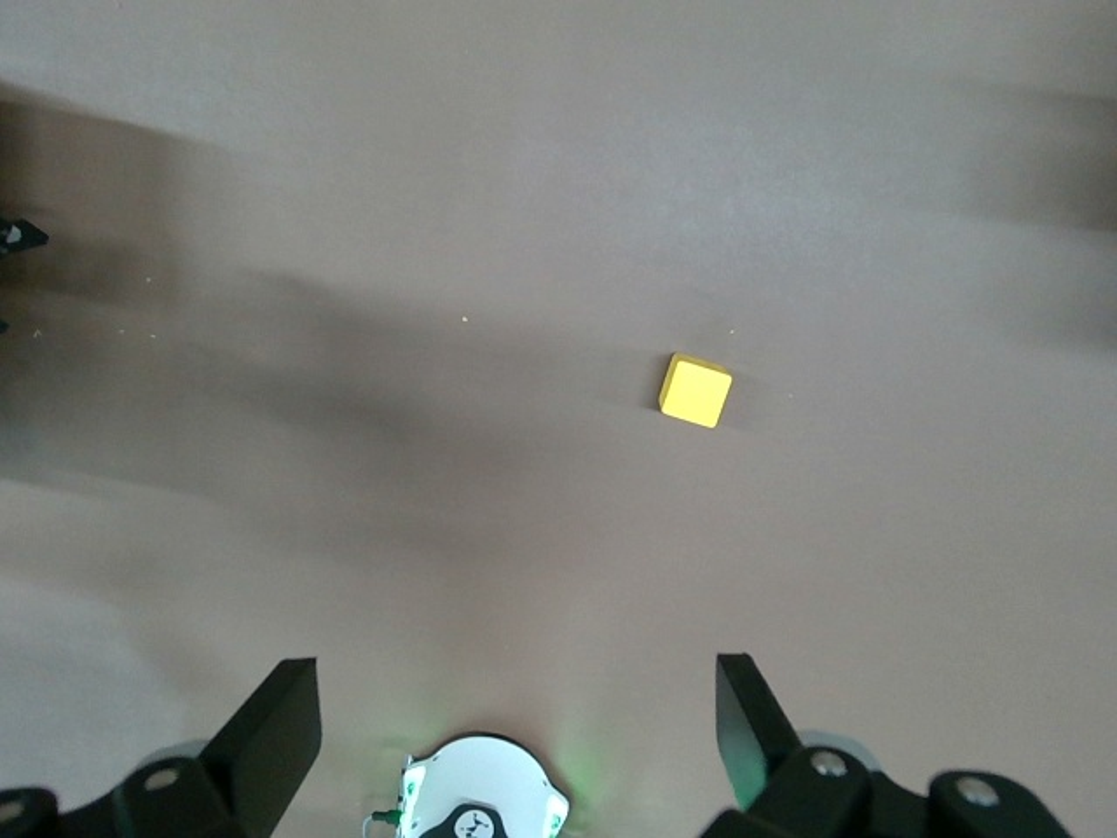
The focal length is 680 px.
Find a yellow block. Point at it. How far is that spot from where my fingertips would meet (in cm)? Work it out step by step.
Where the fingertips would meet: pixel (518, 667), depth ≈ 16.4 cm
Yellow block: pixel (695, 384), depth ≈ 58.4 cm
Ahead = object depth − fingertip depth = 58.4 − 16.4 = 42.0 cm
Right of the fingertips ≈ 12.5 cm
Down from the fingertips ≈ -9.1 cm
Distance = √(ahead² + right² + down²) = √(42.0² + 12.5² + (-9.1)²) = 44.8 cm
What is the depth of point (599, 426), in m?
0.647
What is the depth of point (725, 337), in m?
0.615
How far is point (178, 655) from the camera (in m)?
0.760
